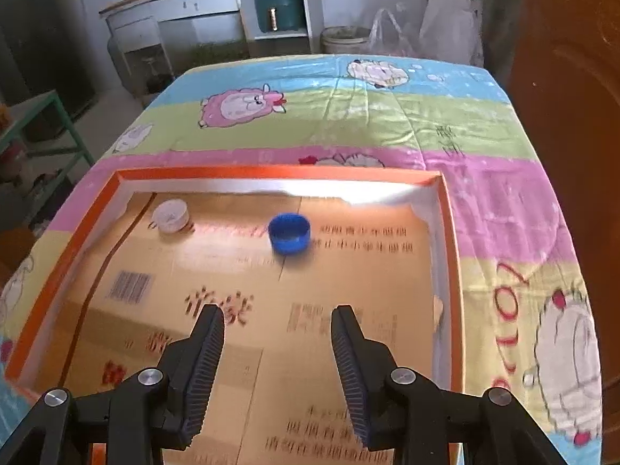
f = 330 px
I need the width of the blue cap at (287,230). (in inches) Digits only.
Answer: 1.2
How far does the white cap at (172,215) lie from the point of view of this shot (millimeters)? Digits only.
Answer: 269
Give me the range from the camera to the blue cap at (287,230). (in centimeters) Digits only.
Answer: 23.4
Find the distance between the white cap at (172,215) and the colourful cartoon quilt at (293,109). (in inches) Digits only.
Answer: 8.0
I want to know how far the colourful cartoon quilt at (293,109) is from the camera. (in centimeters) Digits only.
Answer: 37.8
